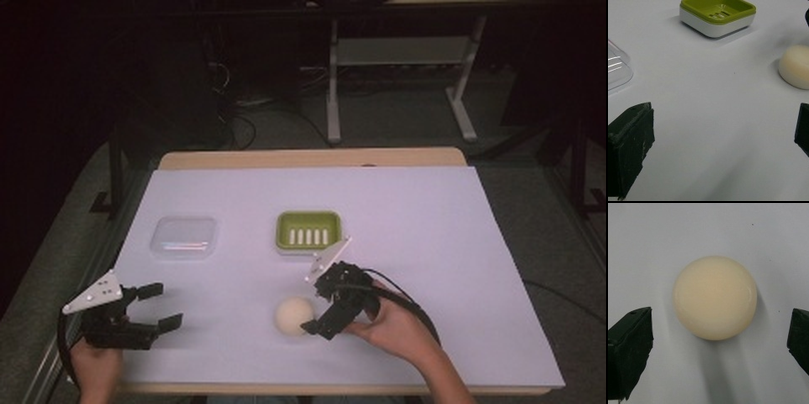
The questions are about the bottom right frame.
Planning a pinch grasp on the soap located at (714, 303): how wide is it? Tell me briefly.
roughly 6.2cm
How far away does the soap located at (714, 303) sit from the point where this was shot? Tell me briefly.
Close to 12.8cm.
